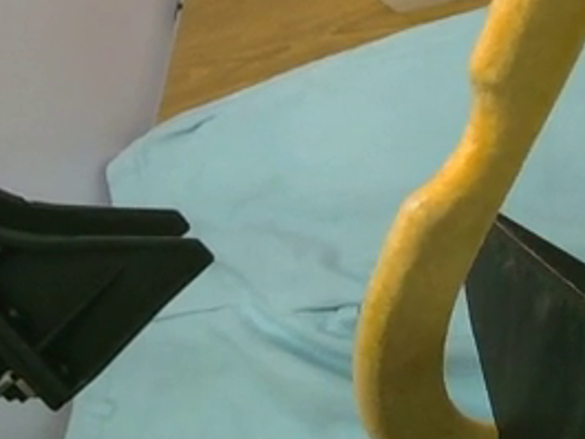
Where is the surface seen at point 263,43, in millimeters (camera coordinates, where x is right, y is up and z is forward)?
(-28, 168, 812)

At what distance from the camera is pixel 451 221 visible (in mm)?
114

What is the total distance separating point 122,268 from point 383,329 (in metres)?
0.243

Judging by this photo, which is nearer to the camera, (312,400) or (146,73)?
(312,400)

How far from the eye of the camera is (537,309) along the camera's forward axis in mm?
115

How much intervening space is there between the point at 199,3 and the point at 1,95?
232 mm

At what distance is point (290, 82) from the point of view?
0.769 metres

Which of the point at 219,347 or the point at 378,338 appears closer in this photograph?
the point at 378,338

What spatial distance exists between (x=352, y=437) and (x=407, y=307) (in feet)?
1.659

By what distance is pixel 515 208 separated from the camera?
0.576 m

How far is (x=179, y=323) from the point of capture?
755mm

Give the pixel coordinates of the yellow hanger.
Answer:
[539, 7]

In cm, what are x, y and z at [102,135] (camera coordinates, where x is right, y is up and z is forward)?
(-20.1, 8.9, 90.4)

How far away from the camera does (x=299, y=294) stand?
659 mm

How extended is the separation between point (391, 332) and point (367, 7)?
2.113 feet

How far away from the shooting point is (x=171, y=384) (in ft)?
2.447

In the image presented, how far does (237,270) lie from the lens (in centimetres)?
72.6

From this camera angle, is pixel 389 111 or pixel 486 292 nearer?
pixel 486 292
